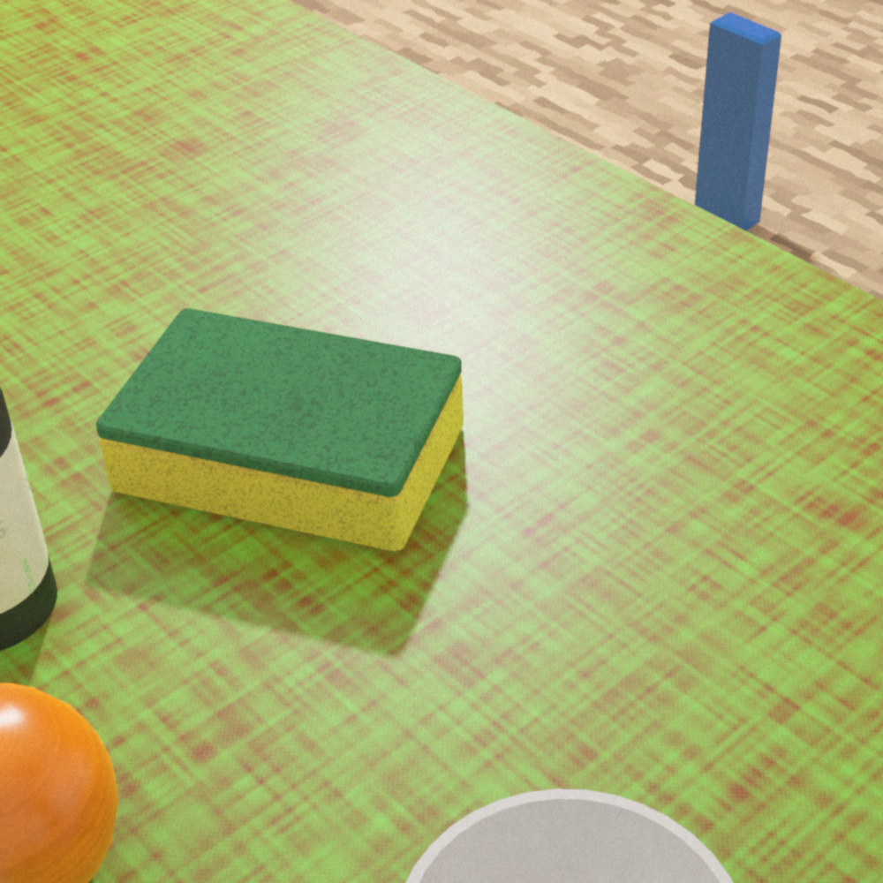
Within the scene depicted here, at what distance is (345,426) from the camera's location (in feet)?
1.631

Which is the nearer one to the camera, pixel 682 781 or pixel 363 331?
pixel 682 781

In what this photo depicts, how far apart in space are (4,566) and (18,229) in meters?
0.233

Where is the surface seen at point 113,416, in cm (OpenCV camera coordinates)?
(-10.6, -0.8, 50.5)

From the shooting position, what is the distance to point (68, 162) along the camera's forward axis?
0.684m

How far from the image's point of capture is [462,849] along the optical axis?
0.395 m

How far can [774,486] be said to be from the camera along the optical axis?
514 millimetres

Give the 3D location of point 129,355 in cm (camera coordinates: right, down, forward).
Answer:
(-11.5, -3.2, 57.9)

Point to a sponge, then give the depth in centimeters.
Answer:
[285,426], 49.8 centimeters

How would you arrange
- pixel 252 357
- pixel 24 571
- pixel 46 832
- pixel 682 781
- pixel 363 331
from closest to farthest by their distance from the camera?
pixel 46 832 → pixel 682 781 → pixel 24 571 → pixel 252 357 → pixel 363 331

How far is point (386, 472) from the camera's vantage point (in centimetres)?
48.0

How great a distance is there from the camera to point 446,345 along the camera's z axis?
0.577 metres

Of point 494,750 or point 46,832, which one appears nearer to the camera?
point 46,832

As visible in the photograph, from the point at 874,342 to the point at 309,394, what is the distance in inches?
8.26

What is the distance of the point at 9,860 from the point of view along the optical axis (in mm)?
366

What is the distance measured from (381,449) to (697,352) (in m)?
0.142

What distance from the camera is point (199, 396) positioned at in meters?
0.511

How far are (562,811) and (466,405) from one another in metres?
0.184
